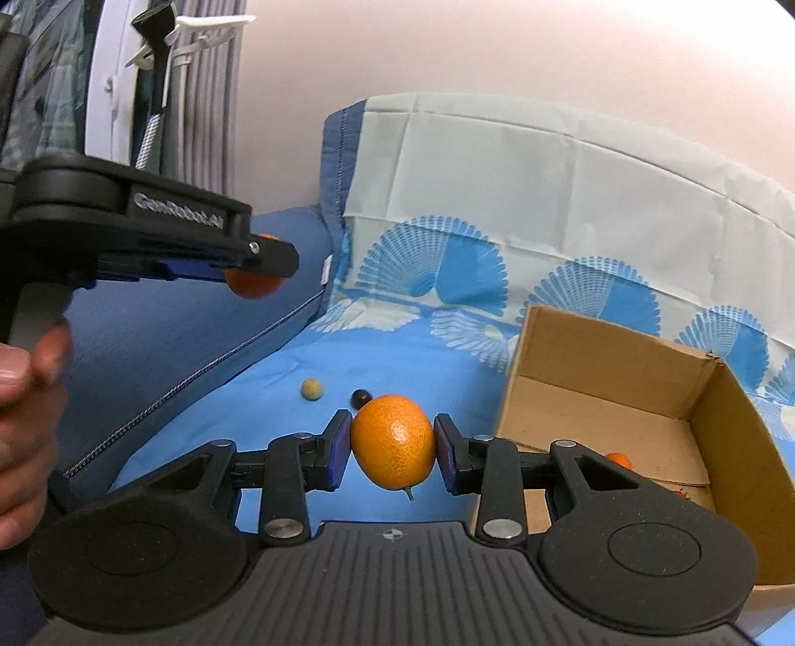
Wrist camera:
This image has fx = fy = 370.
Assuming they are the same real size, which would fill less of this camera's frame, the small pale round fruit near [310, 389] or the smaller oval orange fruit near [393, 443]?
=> the small pale round fruit
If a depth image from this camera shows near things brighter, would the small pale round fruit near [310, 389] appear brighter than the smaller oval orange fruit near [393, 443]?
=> no
